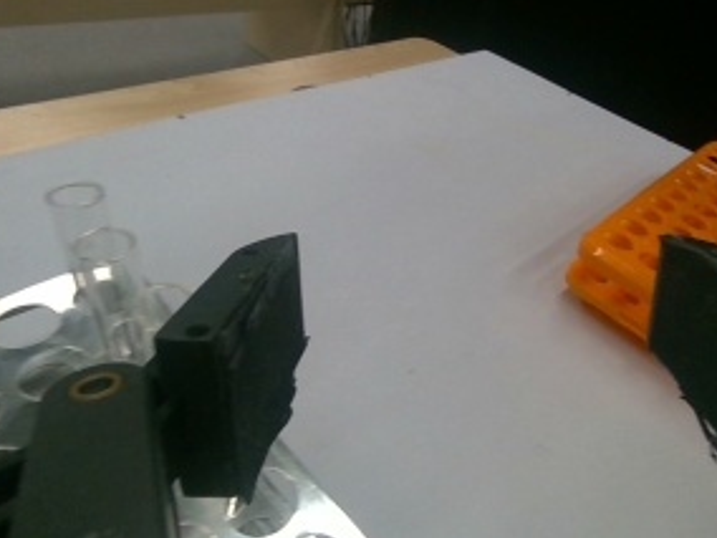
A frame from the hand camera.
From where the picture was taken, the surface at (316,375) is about 267 millimetres away.
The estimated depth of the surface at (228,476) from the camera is 77 millimetres.
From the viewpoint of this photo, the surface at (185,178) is 377 millimetres away.
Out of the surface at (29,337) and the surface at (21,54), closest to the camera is the surface at (29,337).
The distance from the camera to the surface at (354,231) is 355 millimetres.
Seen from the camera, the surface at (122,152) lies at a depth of 391 millimetres.
